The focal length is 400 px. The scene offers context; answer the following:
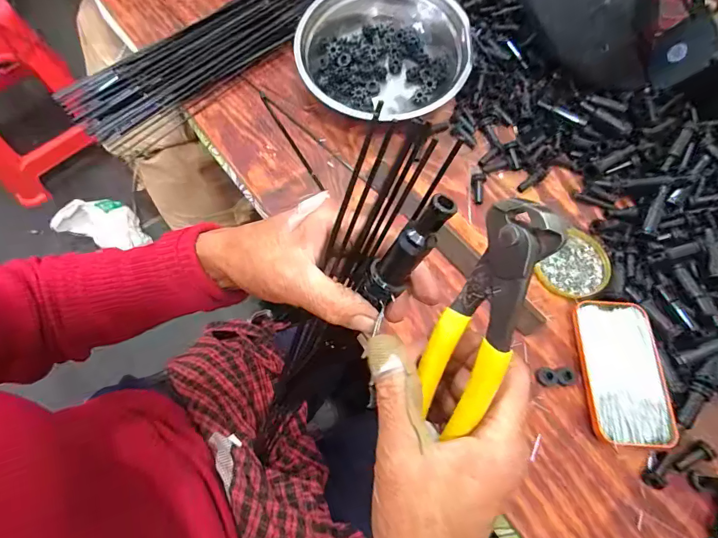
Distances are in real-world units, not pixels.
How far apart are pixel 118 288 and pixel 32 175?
1.247 meters

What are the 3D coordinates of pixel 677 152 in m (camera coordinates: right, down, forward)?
(0.385, -0.141, 0.516)

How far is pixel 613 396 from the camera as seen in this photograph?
432mm

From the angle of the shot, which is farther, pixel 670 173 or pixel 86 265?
pixel 670 173

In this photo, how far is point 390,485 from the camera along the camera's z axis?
0.599 feet

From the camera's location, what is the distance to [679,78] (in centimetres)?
54.3

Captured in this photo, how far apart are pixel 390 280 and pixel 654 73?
0.557 m

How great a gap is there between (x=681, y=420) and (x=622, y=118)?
376 millimetres

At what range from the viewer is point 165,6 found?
603 mm

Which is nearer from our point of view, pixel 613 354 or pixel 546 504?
pixel 546 504

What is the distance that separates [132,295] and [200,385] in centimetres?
24.3

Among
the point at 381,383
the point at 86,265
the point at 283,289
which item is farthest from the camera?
the point at 86,265

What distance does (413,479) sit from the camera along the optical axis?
182mm

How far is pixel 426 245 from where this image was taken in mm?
202

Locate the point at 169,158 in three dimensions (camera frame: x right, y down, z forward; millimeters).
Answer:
(-489, -281, 980)

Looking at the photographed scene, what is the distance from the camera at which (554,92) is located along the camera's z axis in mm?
574

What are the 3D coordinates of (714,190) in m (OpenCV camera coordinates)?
(0.429, -0.095, 0.519)

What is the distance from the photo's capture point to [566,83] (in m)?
0.581

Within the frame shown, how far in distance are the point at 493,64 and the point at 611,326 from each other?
1.283ft

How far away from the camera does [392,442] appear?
18.9cm

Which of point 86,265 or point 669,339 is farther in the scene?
point 669,339

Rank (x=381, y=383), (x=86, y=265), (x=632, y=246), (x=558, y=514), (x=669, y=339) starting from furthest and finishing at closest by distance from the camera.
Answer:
(x=632, y=246) → (x=669, y=339) → (x=558, y=514) → (x=86, y=265) → (x=381, y=383)

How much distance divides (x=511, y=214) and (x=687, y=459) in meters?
0.411
